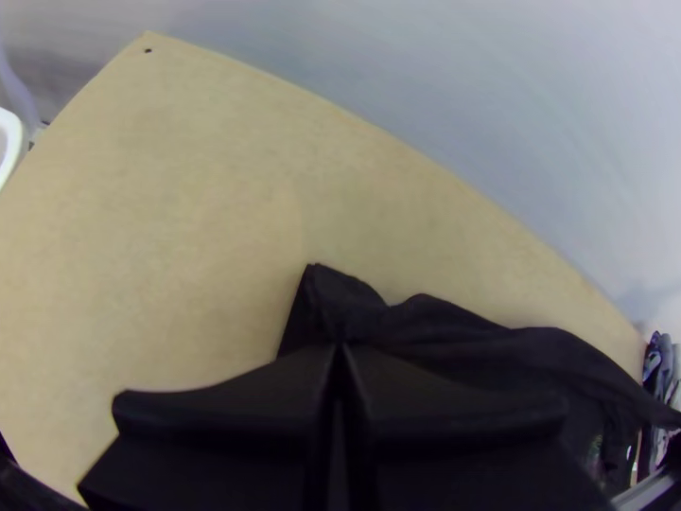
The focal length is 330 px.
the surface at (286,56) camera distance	28.5 cm
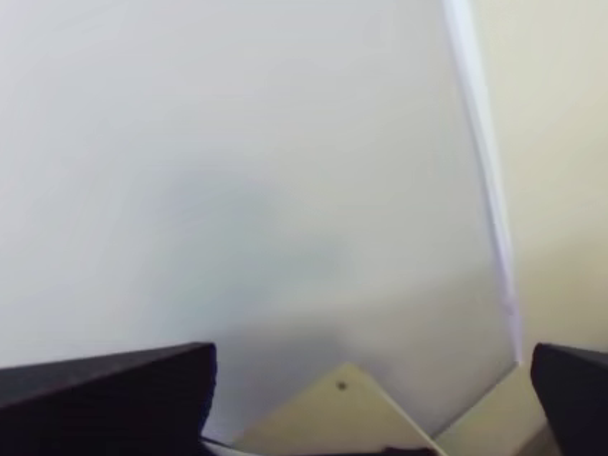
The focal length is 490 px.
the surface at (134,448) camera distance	7.3 cm
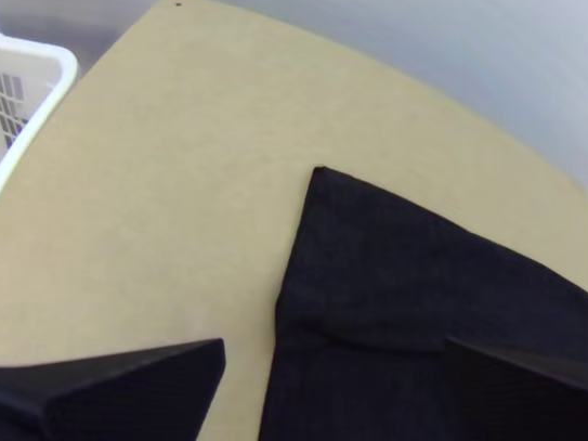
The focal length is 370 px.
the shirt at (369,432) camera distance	21.5 cm
